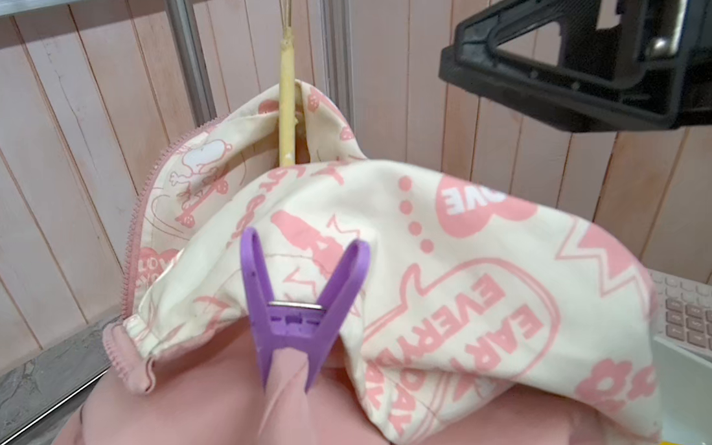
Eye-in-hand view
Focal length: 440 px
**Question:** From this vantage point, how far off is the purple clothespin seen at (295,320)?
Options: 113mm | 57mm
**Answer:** 113mm

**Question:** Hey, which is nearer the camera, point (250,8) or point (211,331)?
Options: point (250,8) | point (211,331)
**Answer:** point (211,331)

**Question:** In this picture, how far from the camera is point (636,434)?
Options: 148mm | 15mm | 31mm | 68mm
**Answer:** 148mm

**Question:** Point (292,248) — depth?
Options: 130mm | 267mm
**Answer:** 130mm

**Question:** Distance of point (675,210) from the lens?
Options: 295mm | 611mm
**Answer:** 611mm

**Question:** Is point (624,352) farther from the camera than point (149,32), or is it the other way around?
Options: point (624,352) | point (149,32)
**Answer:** point (149,32)

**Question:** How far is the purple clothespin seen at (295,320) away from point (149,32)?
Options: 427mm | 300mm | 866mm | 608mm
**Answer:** 608mm

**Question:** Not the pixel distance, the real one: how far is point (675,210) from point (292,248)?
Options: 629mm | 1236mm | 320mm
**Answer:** 629mm

